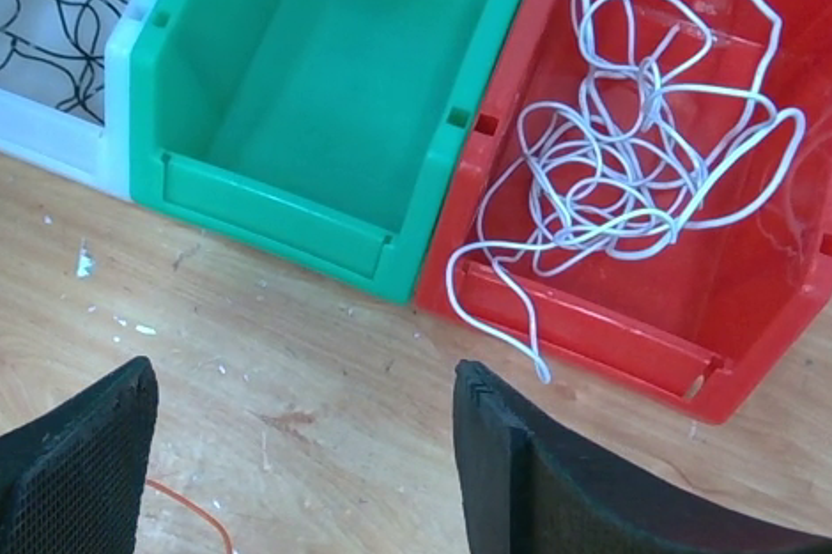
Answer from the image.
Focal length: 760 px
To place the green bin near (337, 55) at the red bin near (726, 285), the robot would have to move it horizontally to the right in the image.
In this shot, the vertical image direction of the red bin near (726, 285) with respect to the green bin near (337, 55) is down.
